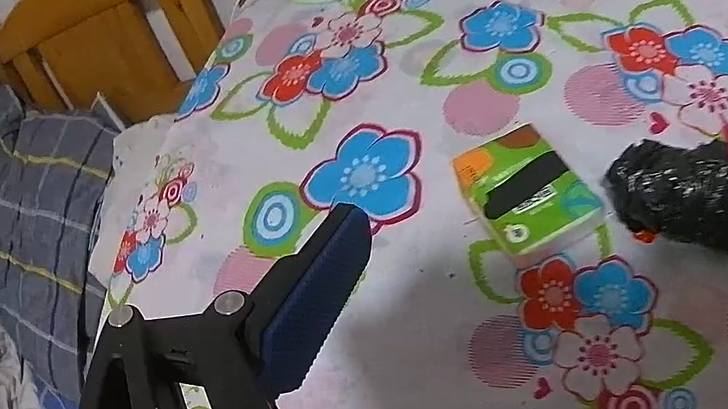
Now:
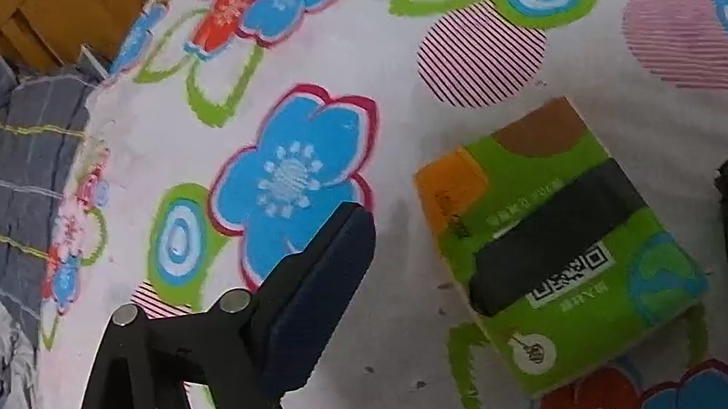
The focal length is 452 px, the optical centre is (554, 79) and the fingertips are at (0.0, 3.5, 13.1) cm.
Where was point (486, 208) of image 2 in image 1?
[492, 172]
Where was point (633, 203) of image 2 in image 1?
[563, 166]
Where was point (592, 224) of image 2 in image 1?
[545, 177]
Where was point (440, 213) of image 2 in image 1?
[469, 175]
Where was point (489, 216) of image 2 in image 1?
[493, 176]
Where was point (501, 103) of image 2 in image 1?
[495, 132]
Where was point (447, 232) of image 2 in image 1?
[472, 184]
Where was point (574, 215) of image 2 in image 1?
[536, 173]
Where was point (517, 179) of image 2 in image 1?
[508, 158]
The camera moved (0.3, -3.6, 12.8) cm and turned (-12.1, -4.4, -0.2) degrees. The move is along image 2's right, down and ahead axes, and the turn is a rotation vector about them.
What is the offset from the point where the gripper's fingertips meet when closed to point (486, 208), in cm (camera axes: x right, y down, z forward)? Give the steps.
Match in image 1: (492, 172)
Lens distortion: small
Without the rotation = (492, 172) rotated by (12.1, 4.4, 0.2) degrees = (528, 75)
Parallax in y = 75 − 208 = -133 px
Pixels from centre = 75 − 79 = -4 px
Depth = (focal length × move down − pixels from centre × move ahead) ÷ parallax = (452 × (-3.6) − (-4) × 12.8) ÷ (-133) = (-1627.2 − (-51.2)) ÷ (-133) = -1576 ÷ (-133) = 11.8 cm
Right of the camera = (x − centre x) × depth ÷ focal length = (486 − 554) × 11.8 ÷ 452 = -1.8 cm
Down from the camera = (y − centre y) × depth ÷ focal length = (208 − 79) × 11.8 ÷ 452 = 3.4 cm
From the fingertips = (right, down, depth) − fingertips = (-1.8, 3.4, 11.8) − (0.0, 3.5, 13.1) = (-1.8, -0.1, -1.3) cm
Between the fingers? yes
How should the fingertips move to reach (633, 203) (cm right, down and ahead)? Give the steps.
Match in image 1: (563, 166)
Lens distortion: small
Without the rotation = (563, 166) rotated by (12.1, 4.4, 0.2) degrees = (597, 70)
Parallax in y = 70 − 203 = -133 px
Pixels from centre = 70 − 79 = -9 px
Depth = (focal length × move down − pixels from centre × move ahead) ÷ parallax = (452 × (-3.6) − (-9) × 12.8) ÷ (-133) = (-1627.2 − (-115.2)) ÷ (-133) = -1512 ÷ (-133) = 11.4 cm
Right of the camera ≈ 2.1 cm
Down from the camera ≈ 3.3 cm
From the fingertips = (right, down, depth) − fingertips = (2.1, 3.3, 11.4) − (0.0, 3.5, 13.1) = (2.1, -0.2, -1.7) cm
Between the fingers? maybe
